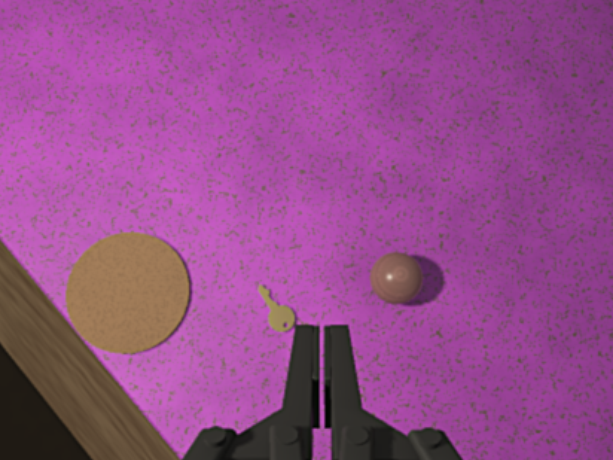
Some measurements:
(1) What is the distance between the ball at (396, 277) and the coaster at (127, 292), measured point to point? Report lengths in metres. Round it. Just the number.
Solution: 0.21
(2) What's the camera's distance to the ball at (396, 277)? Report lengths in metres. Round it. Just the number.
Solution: 0.42
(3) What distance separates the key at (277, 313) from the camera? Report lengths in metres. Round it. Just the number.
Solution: 0.45
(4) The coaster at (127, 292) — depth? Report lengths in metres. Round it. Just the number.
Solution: 0.46
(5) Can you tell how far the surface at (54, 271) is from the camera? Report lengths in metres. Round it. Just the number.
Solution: 0.46
